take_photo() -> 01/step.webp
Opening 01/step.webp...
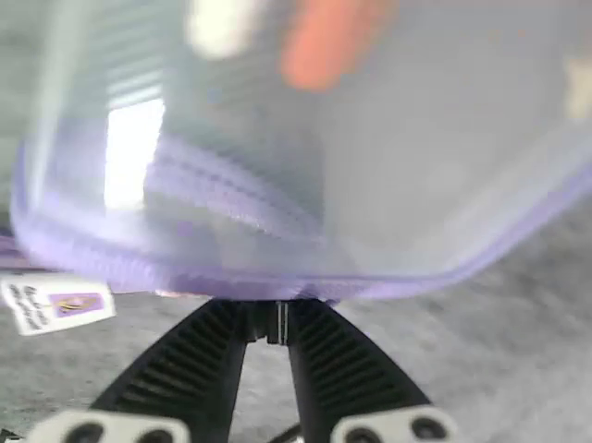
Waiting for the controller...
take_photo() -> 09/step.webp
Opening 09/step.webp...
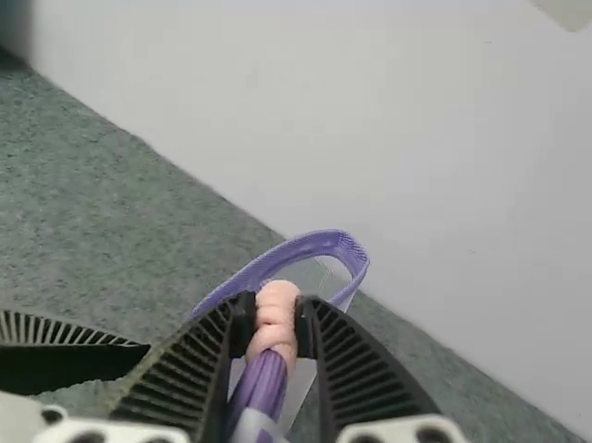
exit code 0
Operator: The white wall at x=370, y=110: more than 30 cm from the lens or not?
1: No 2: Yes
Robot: 2: Yes
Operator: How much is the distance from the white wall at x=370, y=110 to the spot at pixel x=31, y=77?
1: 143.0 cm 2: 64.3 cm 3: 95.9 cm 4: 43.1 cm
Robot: 4: 43.1 cm
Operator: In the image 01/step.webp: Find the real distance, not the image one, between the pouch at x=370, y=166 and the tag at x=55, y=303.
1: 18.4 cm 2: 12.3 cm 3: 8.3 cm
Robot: 2: 12.3 cm
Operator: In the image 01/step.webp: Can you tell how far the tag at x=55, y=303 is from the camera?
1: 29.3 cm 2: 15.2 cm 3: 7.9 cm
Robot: 2: 15.2 cm
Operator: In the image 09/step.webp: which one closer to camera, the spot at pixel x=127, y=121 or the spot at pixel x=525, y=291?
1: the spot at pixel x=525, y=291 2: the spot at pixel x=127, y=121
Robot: 1: the spot at pixel x=525, y=291
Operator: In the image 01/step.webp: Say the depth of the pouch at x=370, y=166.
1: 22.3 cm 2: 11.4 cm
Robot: 2: 11.4 cm
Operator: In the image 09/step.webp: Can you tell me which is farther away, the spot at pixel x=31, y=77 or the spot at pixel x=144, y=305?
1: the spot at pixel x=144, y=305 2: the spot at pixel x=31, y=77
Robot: 2: the spot at pixel x=31, y=77
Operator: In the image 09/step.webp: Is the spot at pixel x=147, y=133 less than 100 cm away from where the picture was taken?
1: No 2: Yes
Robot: 2: Yes
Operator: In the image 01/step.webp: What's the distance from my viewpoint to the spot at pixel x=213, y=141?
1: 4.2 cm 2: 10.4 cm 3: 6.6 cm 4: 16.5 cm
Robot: 2: 10.4 cm
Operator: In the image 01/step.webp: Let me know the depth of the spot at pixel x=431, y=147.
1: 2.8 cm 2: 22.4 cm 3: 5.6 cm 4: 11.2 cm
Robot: 4: 11.2 cm
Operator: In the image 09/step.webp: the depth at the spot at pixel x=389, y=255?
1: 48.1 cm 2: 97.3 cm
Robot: 1: 48.1 cm
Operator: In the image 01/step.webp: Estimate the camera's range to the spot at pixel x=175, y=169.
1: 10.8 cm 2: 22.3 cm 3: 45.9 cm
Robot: 1: 10.8 cm
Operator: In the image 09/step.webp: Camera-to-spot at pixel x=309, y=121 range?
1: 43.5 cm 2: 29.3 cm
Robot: 1: 43.5 cm
